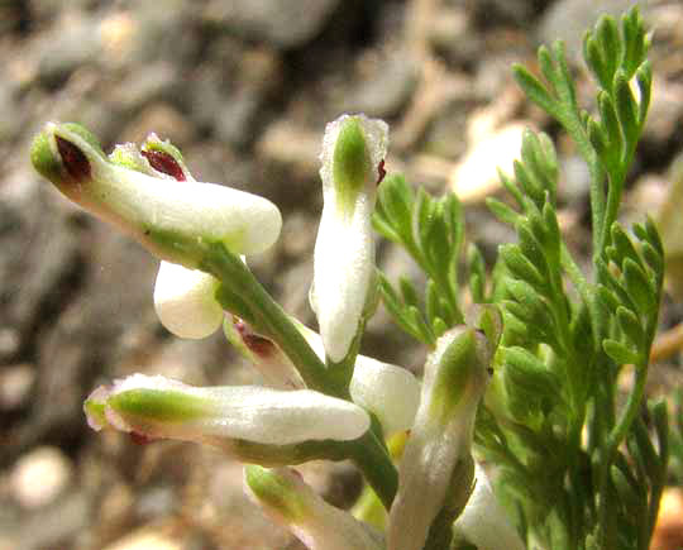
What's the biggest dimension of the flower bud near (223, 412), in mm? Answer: 11 millimetres
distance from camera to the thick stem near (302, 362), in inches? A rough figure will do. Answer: 2 inches
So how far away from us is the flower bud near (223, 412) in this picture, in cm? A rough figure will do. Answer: 5 centimetres
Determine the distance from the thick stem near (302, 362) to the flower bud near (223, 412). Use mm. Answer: 5 millimetres
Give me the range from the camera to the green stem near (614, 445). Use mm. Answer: 62 millimetres
